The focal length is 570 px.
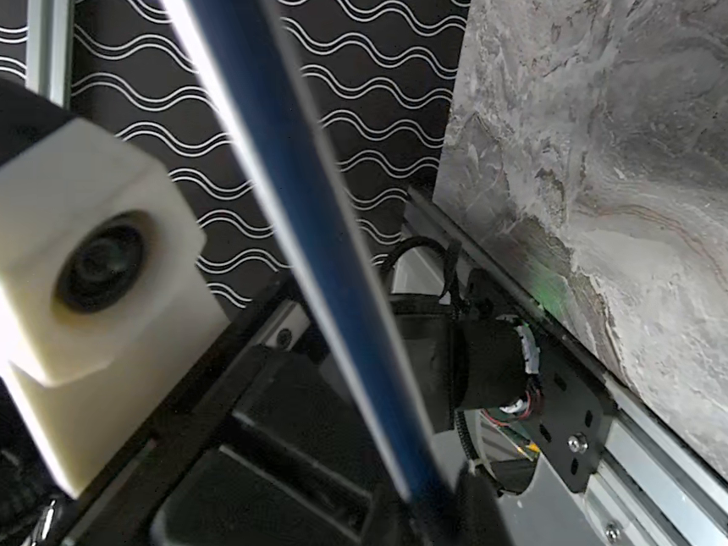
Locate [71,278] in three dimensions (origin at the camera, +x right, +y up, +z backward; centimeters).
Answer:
(-4.7, 0.0, -10.2)

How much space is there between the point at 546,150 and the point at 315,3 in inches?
12.30

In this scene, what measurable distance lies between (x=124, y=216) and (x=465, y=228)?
1.597ft

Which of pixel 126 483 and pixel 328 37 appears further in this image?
pixel 328 37

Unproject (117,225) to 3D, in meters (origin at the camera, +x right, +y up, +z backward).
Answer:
(-0.042, 0.009, -0.105)

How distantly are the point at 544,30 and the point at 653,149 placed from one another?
0.165 metres

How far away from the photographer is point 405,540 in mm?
87

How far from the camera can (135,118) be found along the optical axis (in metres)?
0.603

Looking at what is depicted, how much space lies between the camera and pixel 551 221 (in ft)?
1.403

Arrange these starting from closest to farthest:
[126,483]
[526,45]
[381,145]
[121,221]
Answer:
[121,221]
[126,483]
[526,45]
[381,145]

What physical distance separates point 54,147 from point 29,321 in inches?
1.11

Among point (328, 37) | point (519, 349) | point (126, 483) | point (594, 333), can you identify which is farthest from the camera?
point (328, 37)

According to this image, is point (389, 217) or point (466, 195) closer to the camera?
point (466, 195)

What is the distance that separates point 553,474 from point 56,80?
526 millimetres

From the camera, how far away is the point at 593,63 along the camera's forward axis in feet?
1.248

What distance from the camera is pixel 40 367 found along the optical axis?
0.103 meters

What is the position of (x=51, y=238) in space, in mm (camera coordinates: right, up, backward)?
(-48, 6, -96)

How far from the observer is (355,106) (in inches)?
25.61

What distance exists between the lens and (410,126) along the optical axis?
0.674m

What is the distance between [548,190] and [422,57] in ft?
0.937

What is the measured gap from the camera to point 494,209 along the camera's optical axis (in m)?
0.514

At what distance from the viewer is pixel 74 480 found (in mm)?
141

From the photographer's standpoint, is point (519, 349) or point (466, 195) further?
point (466, 195)
